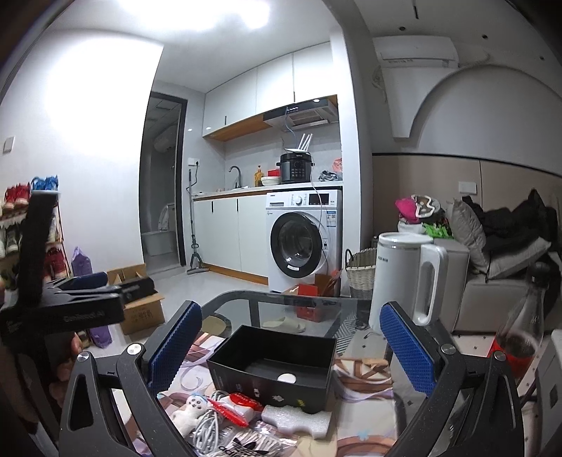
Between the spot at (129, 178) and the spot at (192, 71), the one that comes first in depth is the spot at (129, 178).
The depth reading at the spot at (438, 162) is 1.45 m.
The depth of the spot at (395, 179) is 1.68 m.
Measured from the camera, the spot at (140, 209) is 1.96 m away.
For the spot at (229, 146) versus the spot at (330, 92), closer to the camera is the spot at (330, 92).
